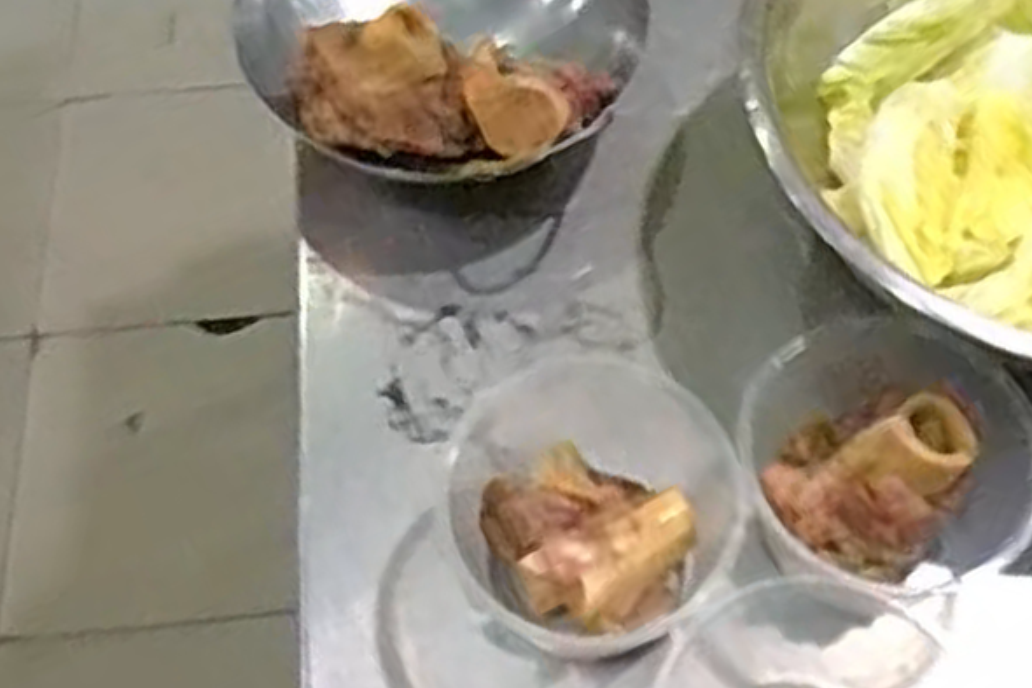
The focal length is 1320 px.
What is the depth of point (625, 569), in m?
0.676
